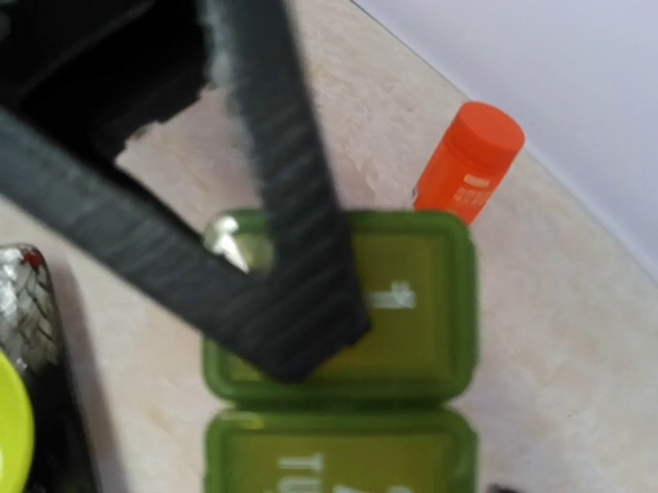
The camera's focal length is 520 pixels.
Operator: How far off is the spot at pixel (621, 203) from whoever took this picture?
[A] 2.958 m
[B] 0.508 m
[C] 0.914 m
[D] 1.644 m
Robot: [B]
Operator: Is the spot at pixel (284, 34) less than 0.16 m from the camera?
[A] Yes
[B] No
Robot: [A]
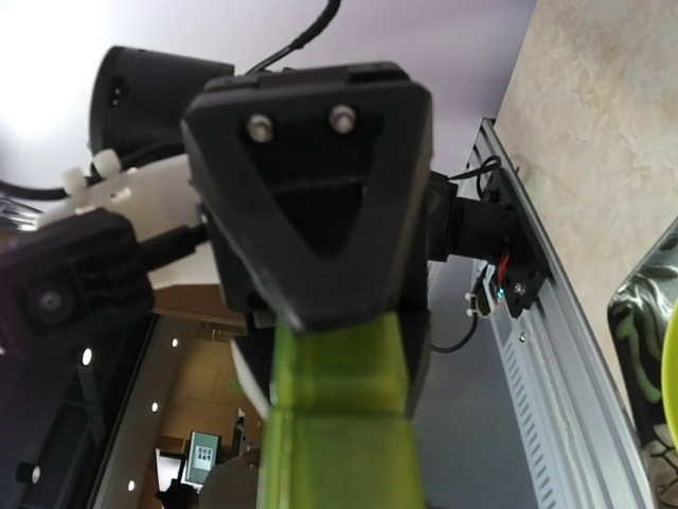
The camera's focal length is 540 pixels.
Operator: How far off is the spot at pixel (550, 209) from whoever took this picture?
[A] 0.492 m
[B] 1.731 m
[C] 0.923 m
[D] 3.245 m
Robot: [A]
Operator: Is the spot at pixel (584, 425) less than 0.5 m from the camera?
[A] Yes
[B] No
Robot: [A]
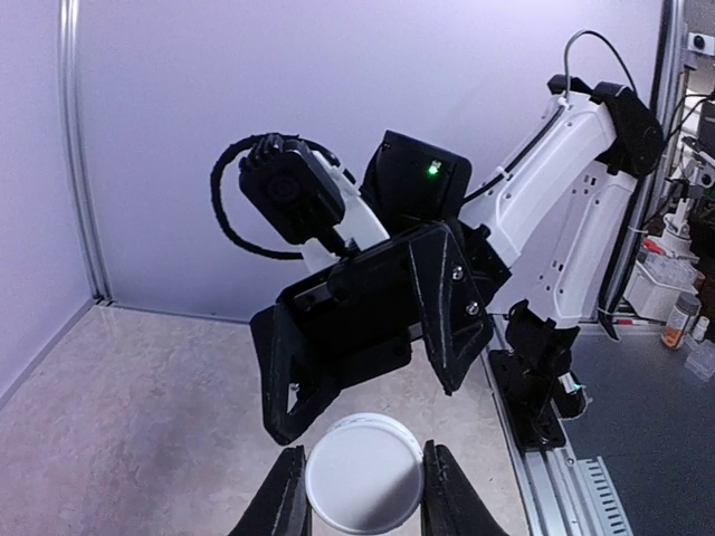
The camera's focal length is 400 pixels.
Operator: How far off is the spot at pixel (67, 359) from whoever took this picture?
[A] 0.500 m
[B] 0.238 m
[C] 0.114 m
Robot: [A]
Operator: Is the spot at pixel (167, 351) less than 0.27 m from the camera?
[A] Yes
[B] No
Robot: [B]
